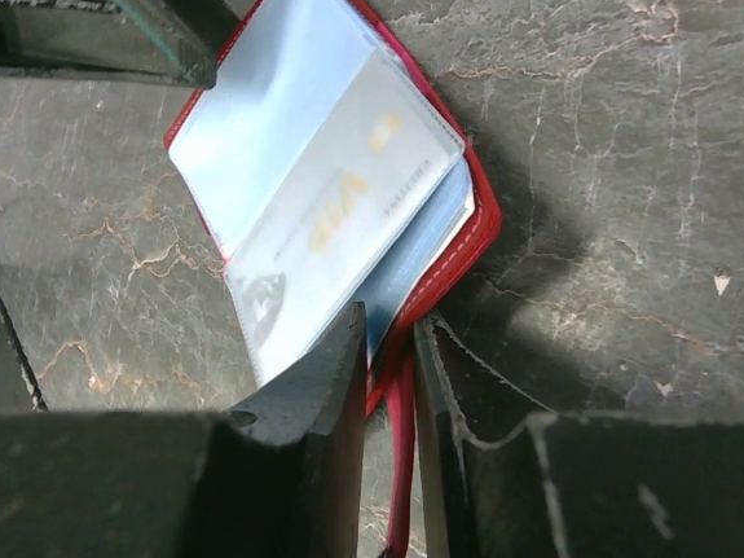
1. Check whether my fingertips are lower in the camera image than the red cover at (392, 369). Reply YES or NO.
NO.
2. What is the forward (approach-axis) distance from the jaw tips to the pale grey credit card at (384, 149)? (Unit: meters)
0.039 m ahead.
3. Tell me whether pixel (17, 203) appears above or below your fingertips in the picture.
In the picture, pixel (17, 203) is above the fingertips.
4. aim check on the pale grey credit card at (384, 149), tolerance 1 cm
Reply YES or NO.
NO
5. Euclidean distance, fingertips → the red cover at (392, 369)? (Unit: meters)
0.015 m from the fingertips.
